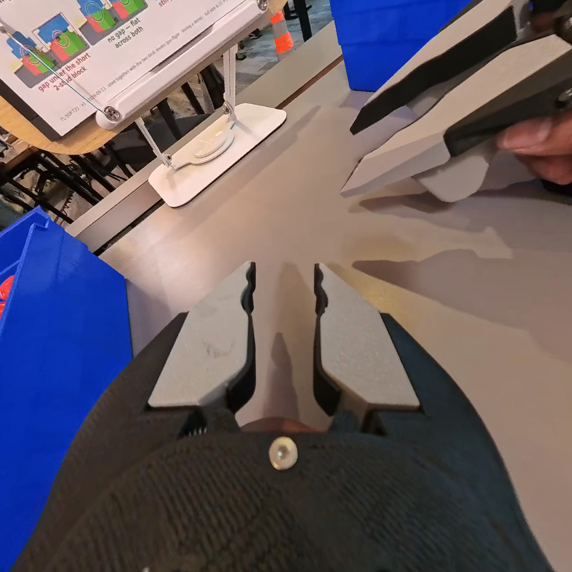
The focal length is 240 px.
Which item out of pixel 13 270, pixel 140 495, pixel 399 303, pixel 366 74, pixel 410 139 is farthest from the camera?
pixel 366 74

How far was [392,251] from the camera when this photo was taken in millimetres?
187

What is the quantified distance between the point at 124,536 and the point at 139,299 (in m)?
0.268

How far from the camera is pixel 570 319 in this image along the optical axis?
12.9cm

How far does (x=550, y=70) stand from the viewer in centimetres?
8.4

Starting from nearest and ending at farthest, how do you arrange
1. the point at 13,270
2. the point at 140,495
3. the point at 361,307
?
the point at 140,495 < the point at 361,307 < the point at 13,270

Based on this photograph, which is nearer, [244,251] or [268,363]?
[268,363]

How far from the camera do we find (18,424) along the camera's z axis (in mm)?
116

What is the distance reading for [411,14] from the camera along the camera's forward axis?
22.1 cm

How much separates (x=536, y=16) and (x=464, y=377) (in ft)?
0.595

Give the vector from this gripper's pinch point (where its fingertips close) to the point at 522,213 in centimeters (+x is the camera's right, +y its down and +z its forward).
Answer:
(16.4, -3.6, 1.4)

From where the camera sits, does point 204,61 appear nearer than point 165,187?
Yes

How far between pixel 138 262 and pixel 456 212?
34.5 cm

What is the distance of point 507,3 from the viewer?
112 mm

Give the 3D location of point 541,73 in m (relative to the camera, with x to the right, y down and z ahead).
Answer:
(0.092, -0.076, 0.086)

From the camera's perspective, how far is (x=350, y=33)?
0.274m

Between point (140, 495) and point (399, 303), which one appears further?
point (399, 303)

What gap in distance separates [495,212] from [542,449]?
5.78 inches

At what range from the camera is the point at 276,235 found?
24.2 cm

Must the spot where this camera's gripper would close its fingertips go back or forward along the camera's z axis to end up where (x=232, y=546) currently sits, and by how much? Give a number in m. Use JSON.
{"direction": "back", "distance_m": 0.114}

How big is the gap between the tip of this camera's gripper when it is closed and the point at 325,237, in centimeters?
8.1

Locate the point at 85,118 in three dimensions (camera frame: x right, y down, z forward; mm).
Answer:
(-186, -156, 222)

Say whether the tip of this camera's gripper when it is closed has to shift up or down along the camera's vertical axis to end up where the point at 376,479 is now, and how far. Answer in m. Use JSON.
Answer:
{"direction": "down", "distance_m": 0.052}

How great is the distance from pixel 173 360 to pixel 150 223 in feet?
1.108

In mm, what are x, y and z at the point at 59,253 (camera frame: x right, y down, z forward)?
(-200, -29, 212)

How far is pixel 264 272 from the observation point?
8.80 inches

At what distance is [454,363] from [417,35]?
30.1 centimetres
